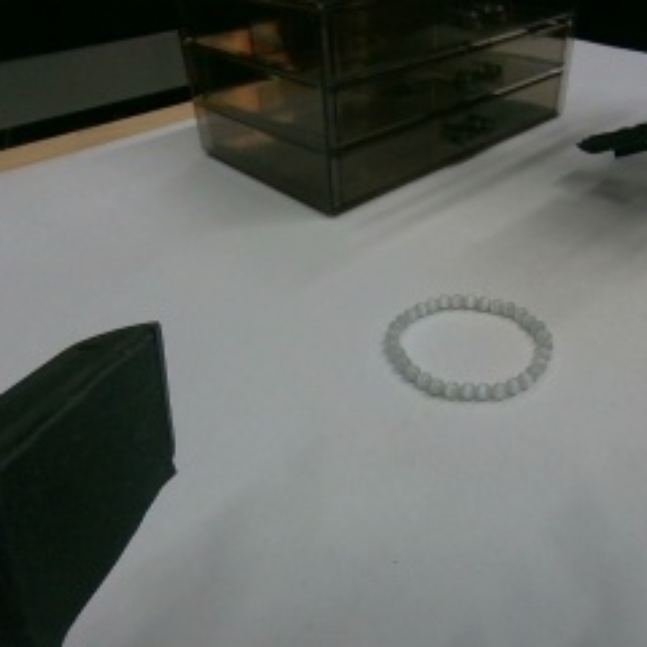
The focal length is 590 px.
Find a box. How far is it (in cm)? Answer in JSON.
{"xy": [351, 93], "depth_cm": 29.5}
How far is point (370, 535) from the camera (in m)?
0.171
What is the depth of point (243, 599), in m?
0.156
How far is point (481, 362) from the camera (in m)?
0.231
